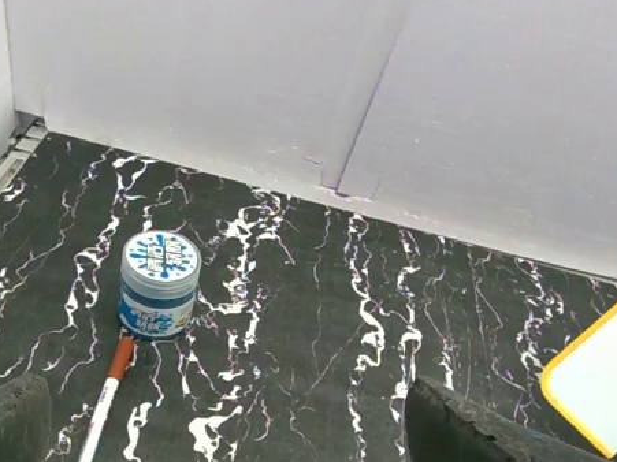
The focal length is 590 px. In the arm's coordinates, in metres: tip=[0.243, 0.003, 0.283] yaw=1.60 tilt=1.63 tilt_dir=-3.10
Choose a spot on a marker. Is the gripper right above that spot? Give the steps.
Marker: pixel (97, 420)
Spot straight below the gripper: below the image
Error right in the image ≈ -0.045 m
Error up in the image ≈ 0.156 m
Image right, in the arm's axes = (cos(yaw), sin(yaw)) = (cos(1.60), sin(1.60)) = (-0.029, 1.000)
Image up, in the arm's axes = (-sin(yaw), cos(yaw)) = (-1.000, -0.029)
Move = error right · image right + error up · image up = -0.045 · (-0.029, 1.000) + 0.156 · (-1.000, -0.029) = (-0.155, -0.050) m
Target = tip + move = (0.243, 0.003) + (-0.155, -0.050) = (0.088, -0.047) m
Distance to move = √((-0.155)² + (-0.050)²) = 0.163 m
Lined up (within 0.02 m)? 0.163 ≥ 0.02, so no
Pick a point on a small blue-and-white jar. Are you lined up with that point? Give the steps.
Small blue-and-white jar: pixel (158, 283)
Spot straight below the gripper: below the image
Error right in the image ≈ -0.016 m
Error up in the image ≈ 0.248 m
Image right, in the arm's axes = (cos(yaw), sin(yaw)) = (cos(1.60), sin(1.60)) = (-0.029, 1.000)
Image up, in the arm's axes = (-sin(yaw), cos(yaw)) = (-1.000, -0.029)
Move = error right · image right + error up · image up = -0.016 · (-0.029, 1.000) + 0.248 · (-1.000, -0.029) = (-0.248, -0.023) m
Target = tip + move = (0.243, 0.003) + (-0.248, -0.023) = (-0.005, -0.020) m
Distance to move = √((-0.248)² + (-0.023)²) = 0.249 m
Lined up (within 0.02 m)? 0.249 ≥ 0.02, so no
